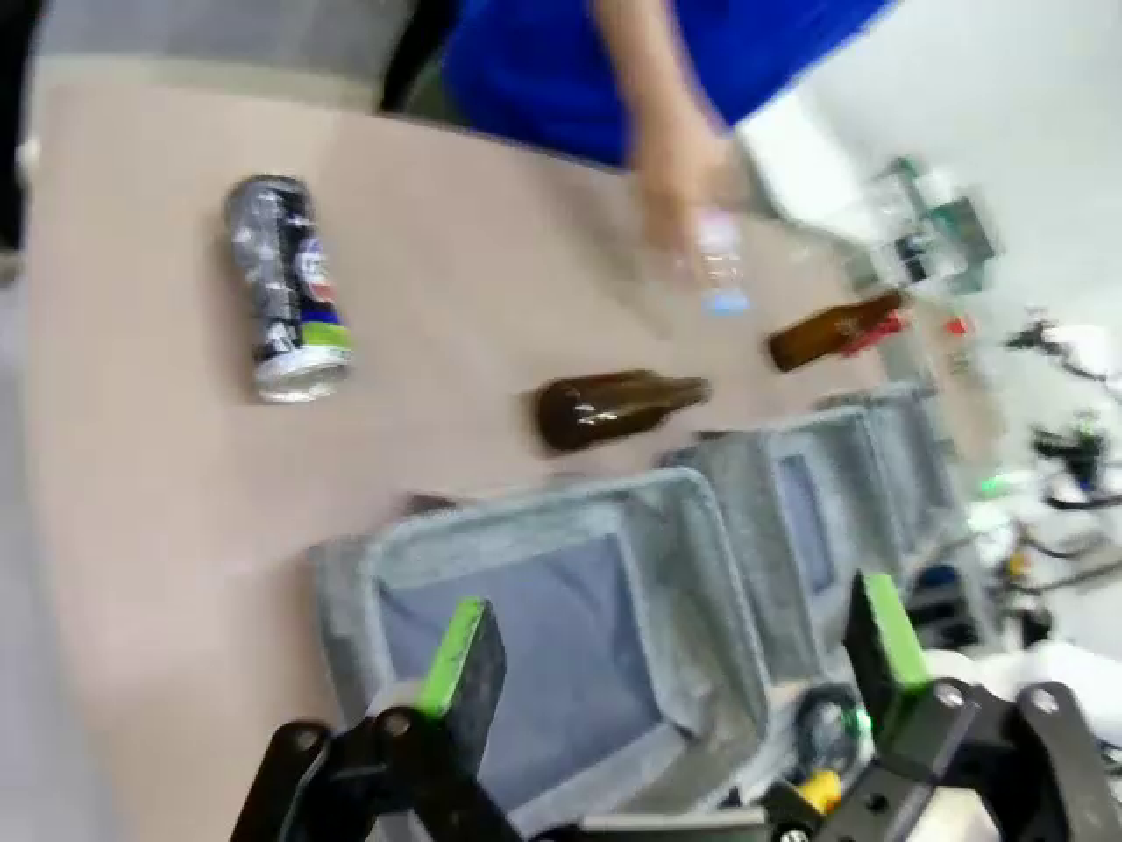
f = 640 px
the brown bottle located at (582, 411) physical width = 2 inches
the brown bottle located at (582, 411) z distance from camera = 18 inches
